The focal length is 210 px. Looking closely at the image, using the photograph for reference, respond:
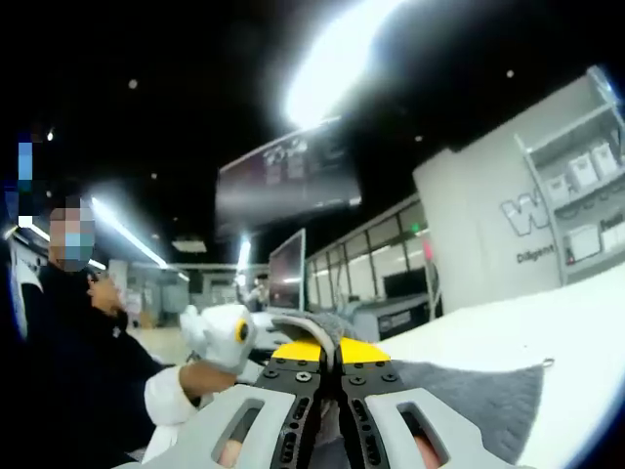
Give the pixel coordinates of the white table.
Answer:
(556,332)

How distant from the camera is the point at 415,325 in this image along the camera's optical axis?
89.44 inches

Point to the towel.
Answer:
(469, 395)

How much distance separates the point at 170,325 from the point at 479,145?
6984mm

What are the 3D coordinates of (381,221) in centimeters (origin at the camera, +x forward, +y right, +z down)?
(434.0, 119.5, -47.2)

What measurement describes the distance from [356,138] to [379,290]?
10.276 feet

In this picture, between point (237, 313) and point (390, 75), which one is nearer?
point (237, 313)

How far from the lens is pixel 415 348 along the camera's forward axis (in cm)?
47.4

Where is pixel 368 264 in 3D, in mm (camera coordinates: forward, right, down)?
(4639, 975, 480)

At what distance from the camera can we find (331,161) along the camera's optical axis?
61.2 centimetres

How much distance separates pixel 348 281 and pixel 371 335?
321.8 cm

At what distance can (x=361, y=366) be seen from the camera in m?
0.080

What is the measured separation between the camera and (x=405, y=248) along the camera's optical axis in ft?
12.386

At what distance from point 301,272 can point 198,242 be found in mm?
4666

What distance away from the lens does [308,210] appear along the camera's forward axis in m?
0.622

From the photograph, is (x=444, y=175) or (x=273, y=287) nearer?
(x=273, y=287)

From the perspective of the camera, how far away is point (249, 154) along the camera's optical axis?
0.755 meters

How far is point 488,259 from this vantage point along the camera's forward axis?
1968mm

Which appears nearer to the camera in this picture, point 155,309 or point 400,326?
point 400,326
